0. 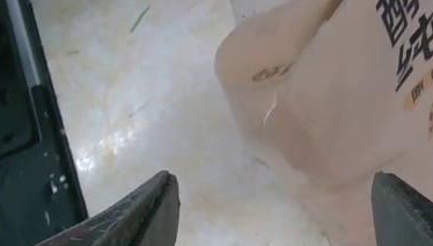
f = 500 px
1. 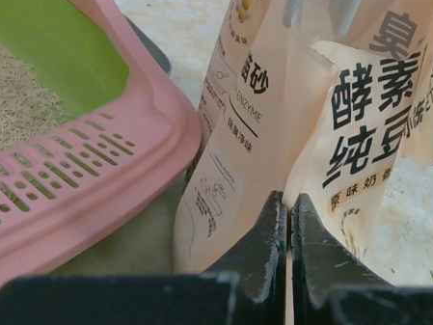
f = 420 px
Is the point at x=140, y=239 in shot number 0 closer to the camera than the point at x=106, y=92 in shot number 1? yes
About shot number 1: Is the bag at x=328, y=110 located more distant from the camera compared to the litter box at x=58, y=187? no
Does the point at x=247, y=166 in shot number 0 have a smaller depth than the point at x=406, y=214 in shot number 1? yes
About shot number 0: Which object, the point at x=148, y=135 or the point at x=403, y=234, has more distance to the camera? the point at x=148, y=135
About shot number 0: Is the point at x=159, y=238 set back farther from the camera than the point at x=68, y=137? no
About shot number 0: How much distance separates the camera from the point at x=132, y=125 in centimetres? roughly 39.6 centimeters
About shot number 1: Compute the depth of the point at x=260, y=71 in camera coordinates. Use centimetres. roughly 14.8 centimeters
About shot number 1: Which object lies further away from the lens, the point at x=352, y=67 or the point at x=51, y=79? the point at x=51, y=79
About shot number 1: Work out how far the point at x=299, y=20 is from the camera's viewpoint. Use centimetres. roughly 13.1 centimeters
